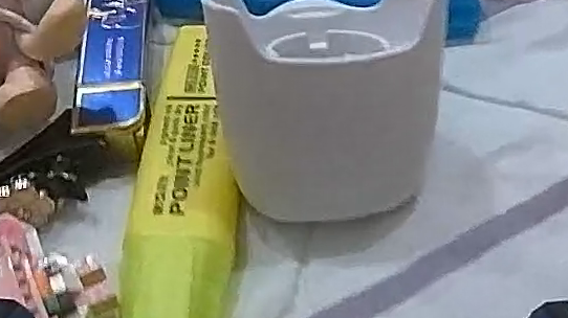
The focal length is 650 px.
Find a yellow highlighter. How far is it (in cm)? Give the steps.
Position in the image: (184, 192)
Endpoints: (131, 200), (241, 217)
Size in pixels = sqrt((241 - 131)^2 + (217 - 200)^2) = 111 px
Real size ≈ 2.7 cm
Depth = focal length * real size / size in pixels = 650 * 2.7 / 111 = 15.8 cm
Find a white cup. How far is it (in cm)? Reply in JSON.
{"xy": [326, 109], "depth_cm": 14.0}
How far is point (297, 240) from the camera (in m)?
0.157
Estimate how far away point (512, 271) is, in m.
0.148
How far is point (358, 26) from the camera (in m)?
0.144
